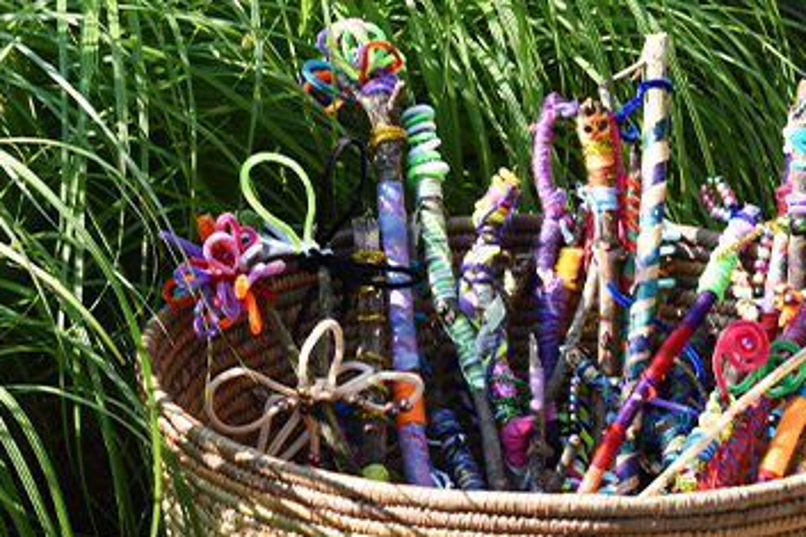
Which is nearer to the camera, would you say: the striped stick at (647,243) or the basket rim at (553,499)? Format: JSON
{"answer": "basket rim"}
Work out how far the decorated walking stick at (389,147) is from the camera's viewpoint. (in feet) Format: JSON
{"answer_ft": 4.2}
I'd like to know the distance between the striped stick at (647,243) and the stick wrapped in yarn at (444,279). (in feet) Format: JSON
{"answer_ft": 0.5}
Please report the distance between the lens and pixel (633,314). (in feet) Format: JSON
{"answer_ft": 4.3}
